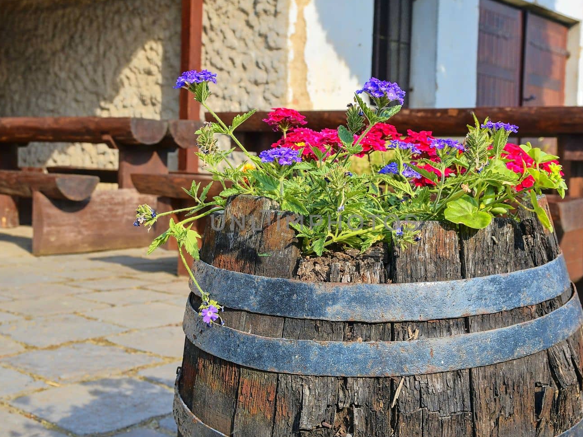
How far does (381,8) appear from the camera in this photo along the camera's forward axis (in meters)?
7.51

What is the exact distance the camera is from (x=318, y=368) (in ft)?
3.71

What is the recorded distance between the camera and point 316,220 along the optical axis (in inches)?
47.9

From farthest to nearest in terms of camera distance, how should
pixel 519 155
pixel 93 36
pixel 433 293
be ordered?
1. pixel 93 36
2. pixel 519 155
3. pixel 433 293

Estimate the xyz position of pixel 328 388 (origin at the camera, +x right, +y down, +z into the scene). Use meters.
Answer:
(0.06, 0.27, 1.14)

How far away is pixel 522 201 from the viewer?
1.28 meters

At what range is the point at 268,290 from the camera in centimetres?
118

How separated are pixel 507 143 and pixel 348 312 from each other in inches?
21.2

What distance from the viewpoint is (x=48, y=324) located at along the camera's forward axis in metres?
3.33

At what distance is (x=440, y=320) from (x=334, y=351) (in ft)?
0.58

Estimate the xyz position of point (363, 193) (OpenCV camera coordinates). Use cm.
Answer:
(13, -5, 132)

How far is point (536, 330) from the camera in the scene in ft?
3.94

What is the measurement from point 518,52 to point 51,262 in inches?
252

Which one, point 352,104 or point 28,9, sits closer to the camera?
point 352,104

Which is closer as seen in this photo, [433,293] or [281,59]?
[433,293]

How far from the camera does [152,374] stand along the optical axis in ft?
8.61

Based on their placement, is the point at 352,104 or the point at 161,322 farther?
the point at 161,322

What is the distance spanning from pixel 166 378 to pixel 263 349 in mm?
1509

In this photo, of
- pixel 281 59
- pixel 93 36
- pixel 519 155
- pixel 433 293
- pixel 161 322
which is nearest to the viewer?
pixel 433 293

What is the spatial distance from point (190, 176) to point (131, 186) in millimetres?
1314

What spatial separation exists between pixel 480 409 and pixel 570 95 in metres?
9.41

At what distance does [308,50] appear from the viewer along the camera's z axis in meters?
6.44

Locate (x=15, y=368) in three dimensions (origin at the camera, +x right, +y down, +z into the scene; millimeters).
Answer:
(-1022, 554, 2671)
